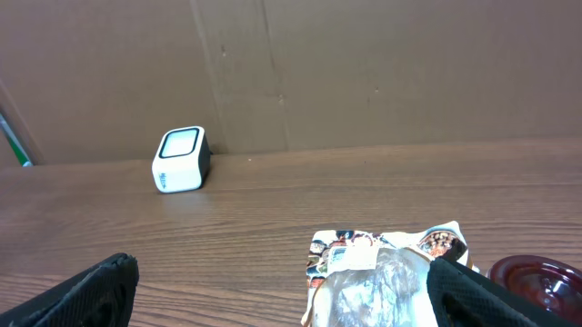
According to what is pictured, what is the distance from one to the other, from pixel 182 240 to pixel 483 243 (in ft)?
1.269

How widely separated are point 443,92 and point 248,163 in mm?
406

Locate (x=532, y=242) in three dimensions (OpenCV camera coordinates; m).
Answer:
(0.272, 0.089, 0.325)

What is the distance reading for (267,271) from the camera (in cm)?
34.7

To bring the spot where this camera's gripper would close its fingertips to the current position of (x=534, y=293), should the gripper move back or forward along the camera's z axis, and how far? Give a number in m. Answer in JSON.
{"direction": "forward", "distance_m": 0.095}

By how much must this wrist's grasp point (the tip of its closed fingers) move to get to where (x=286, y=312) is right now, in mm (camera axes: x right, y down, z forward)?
(-1, 116, 198)

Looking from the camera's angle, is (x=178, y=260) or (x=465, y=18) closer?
(x=178, y=260)

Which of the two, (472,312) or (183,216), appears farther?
(183,216)

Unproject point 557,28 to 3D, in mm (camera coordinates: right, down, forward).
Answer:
(429, -213, 467)

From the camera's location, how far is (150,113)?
2.314 feet

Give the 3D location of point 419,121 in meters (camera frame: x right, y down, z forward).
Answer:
(0.257, -0.080, 0.576)

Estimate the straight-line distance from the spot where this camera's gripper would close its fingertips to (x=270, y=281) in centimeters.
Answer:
25.8

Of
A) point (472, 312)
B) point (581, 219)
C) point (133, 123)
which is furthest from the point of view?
point (133, 123)

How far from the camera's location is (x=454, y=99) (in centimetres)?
54.6

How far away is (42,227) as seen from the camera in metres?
0.520

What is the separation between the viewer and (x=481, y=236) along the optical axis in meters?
0.344

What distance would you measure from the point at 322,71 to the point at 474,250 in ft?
1.290

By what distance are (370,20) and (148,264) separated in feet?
1.708

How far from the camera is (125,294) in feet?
0.290

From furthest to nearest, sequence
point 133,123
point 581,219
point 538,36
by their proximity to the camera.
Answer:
point 133,123 → point 538,36 → point 581,219

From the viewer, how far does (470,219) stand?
37.4 cm

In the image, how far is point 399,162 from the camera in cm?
53.9

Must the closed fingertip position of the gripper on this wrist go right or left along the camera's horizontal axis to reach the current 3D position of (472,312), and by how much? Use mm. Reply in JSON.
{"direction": "right", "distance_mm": 46}

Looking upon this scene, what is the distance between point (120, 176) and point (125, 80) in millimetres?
223

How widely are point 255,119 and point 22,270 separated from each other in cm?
45.8

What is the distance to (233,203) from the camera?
498 millimetres

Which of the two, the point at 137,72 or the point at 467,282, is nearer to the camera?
the point at 467,282
